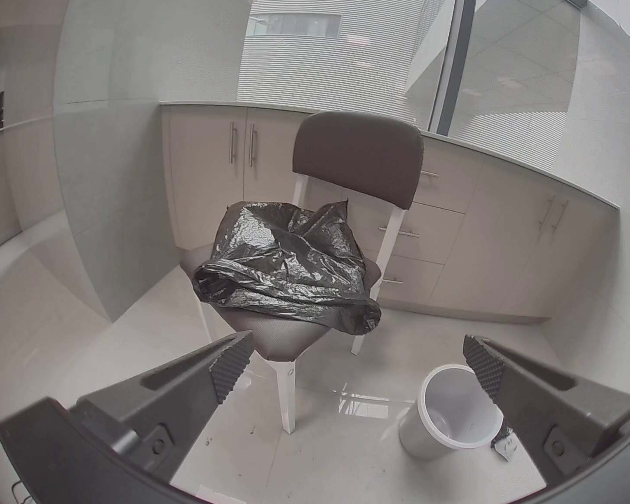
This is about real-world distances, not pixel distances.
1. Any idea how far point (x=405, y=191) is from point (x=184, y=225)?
about 96.6 cm
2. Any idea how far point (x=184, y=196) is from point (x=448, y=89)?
about 130.2 cm
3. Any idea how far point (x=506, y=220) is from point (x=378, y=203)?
about 49.4 cm
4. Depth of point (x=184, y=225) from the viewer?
about 99.3 cm
